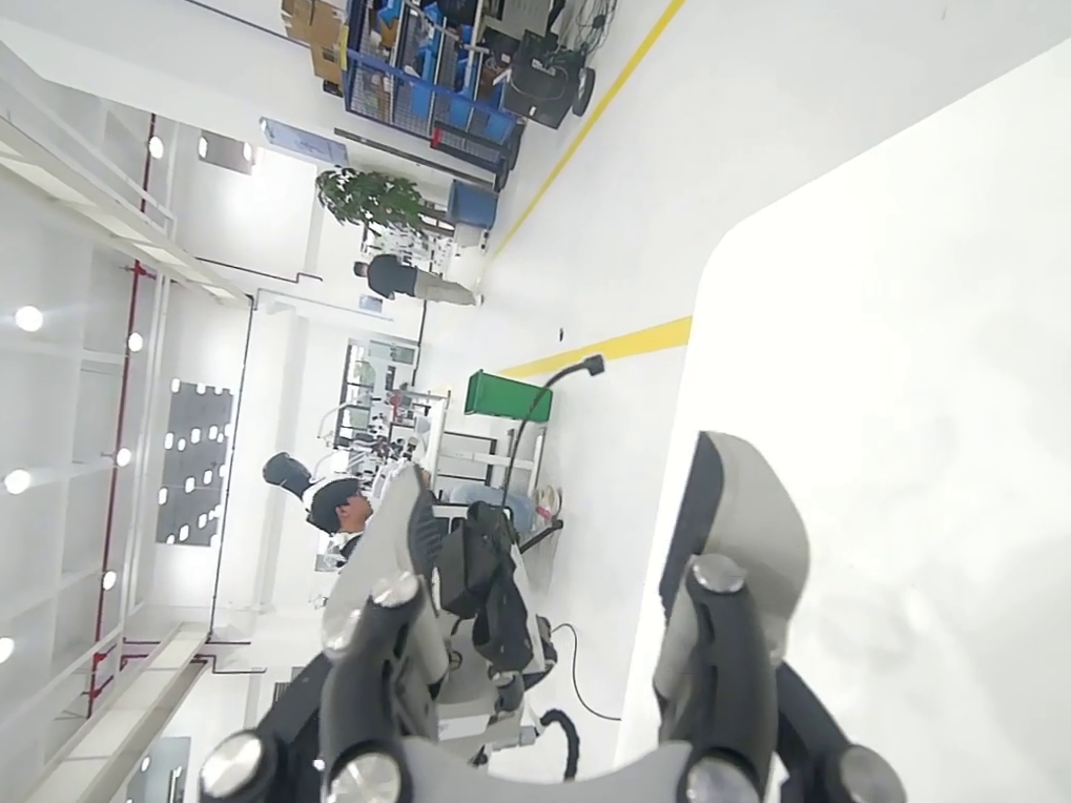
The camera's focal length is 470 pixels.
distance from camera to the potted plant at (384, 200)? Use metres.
Approx. 4.90 m

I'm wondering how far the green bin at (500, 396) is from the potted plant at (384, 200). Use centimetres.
Approx. 357 cm

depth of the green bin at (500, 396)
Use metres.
Approx. 2.69 m

